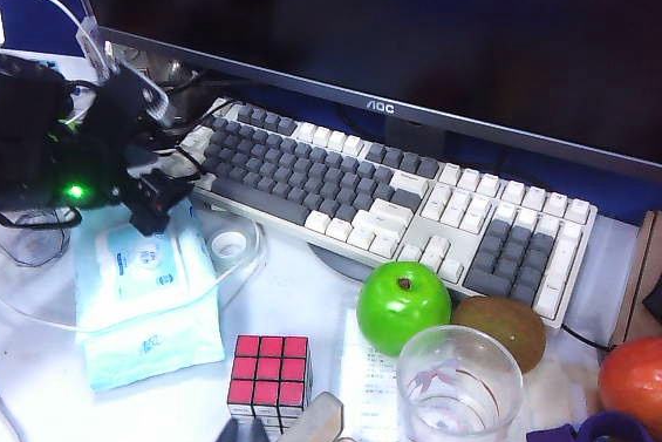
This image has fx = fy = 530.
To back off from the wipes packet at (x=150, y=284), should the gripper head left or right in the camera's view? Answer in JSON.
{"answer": "right"}
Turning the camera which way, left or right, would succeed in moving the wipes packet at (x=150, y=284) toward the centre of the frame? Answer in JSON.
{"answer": "left"}
